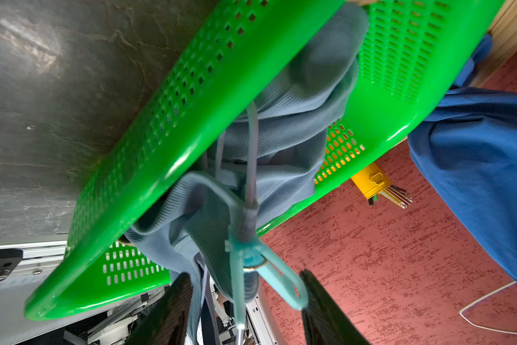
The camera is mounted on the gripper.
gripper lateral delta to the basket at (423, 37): right: 0.119 meters
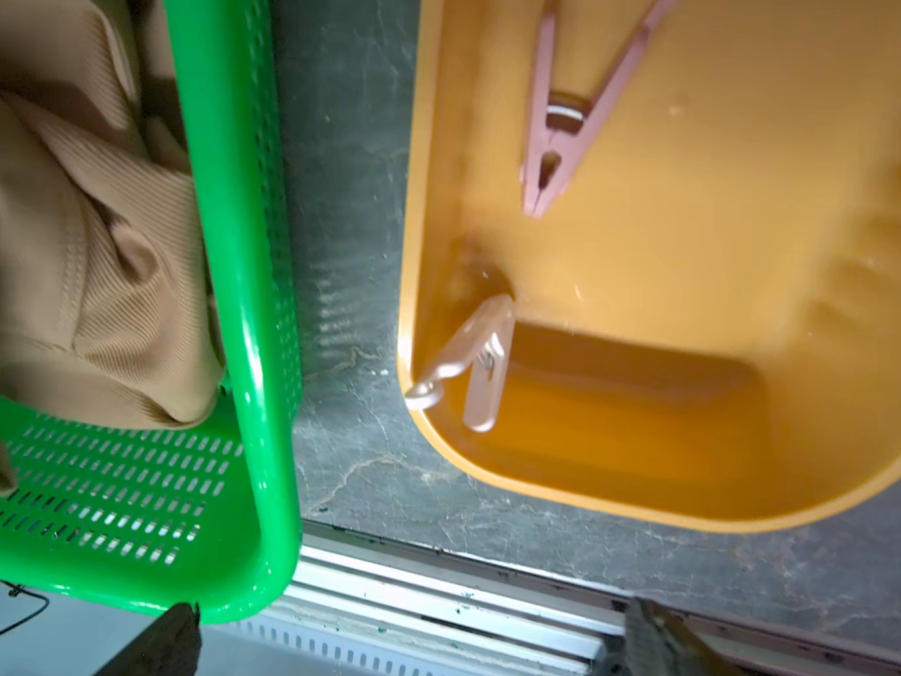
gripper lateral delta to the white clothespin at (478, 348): right: 0.025 meters
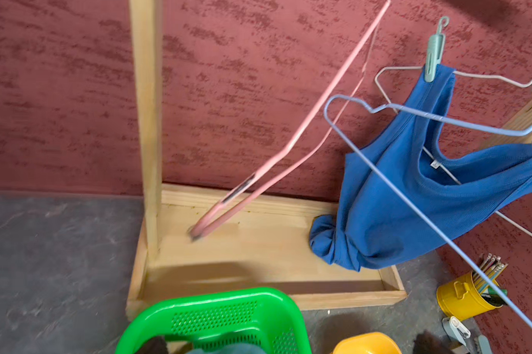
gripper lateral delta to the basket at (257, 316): left: 0.062 meters
